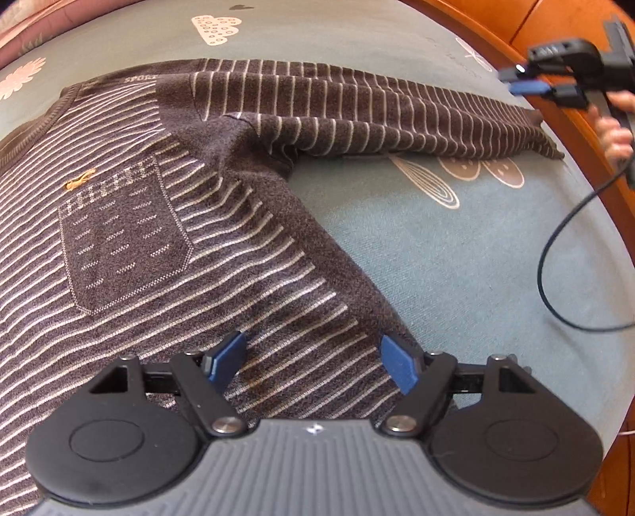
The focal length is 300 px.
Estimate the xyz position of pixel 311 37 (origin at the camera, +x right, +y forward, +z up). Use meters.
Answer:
(-0.005, 0.311, 0.315)

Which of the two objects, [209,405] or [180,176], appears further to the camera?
[180,176]

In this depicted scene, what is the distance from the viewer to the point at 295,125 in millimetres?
200

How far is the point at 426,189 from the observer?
0.23 m

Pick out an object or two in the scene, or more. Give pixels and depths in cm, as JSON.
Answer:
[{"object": "bed", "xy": [456, 246], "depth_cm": 21.5}]

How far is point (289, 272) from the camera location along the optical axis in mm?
175

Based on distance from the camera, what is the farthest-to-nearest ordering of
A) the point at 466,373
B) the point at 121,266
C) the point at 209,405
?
the point at 121,266 > the point at 466,373 > the point at 209,405

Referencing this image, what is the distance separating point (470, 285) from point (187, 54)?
15.05 inches

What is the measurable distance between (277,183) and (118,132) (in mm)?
155

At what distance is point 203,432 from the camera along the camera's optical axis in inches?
2.41

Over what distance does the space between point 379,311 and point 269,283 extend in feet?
0.22

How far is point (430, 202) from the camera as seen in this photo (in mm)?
228

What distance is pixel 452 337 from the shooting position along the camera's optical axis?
0.18 m

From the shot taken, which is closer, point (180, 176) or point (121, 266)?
point (121, 266)

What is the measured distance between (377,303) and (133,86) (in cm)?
30.6

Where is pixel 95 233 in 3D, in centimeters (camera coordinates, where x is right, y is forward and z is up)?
(-15.2, 16.3, 2.5)

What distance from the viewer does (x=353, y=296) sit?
17.1cm

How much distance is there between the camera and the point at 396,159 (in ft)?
0.79
